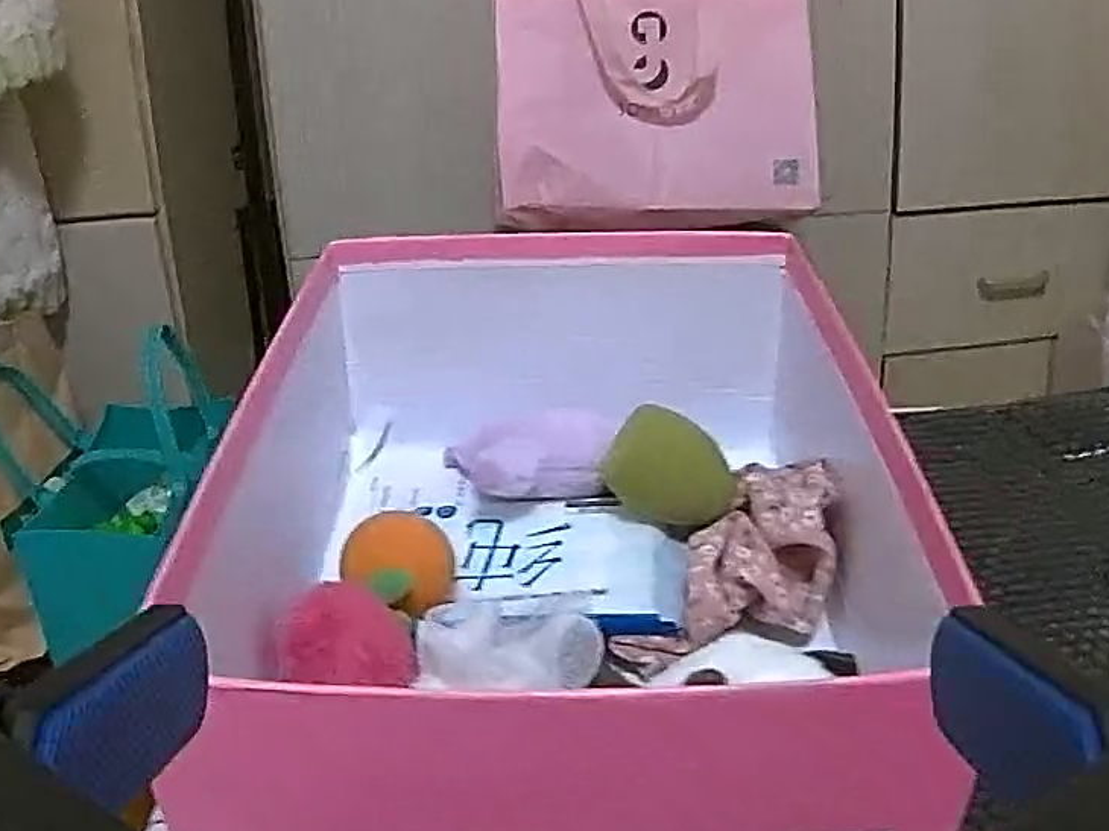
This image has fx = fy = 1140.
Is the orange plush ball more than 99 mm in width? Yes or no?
No.
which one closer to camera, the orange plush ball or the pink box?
The pink box.
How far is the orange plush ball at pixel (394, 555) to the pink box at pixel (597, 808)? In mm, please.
About 154 mm.
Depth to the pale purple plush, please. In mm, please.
About 446 mm.
